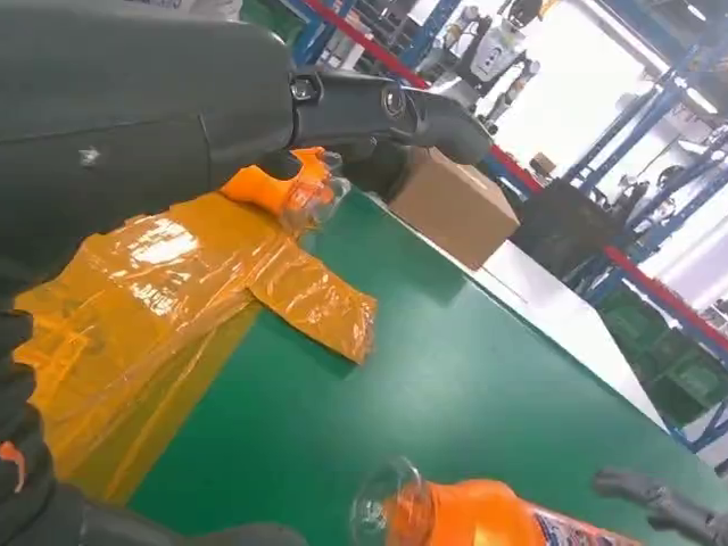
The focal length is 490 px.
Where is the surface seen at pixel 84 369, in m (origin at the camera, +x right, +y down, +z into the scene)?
(-0.150, 0.052, 0.263)

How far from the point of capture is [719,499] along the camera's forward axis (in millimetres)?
766

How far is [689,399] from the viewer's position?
2.355 metres

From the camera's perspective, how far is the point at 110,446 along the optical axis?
24.5 cm

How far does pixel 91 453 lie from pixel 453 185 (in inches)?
27.31

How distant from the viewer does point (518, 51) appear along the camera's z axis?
2855 mm

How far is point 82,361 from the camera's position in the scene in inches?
10.46

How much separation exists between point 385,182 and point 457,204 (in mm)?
131

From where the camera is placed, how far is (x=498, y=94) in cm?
300.7

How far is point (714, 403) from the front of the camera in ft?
7.617

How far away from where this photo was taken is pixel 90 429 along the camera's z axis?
0.241 metres

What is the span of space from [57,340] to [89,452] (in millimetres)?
67

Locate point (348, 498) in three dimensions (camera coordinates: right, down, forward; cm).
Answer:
(-1.0, 14.5, 31.0)

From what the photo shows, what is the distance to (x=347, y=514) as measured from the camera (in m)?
0.299

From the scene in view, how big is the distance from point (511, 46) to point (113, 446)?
10.315 ft

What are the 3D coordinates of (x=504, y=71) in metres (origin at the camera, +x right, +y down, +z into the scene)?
(0.850, -1.220, 2.904)
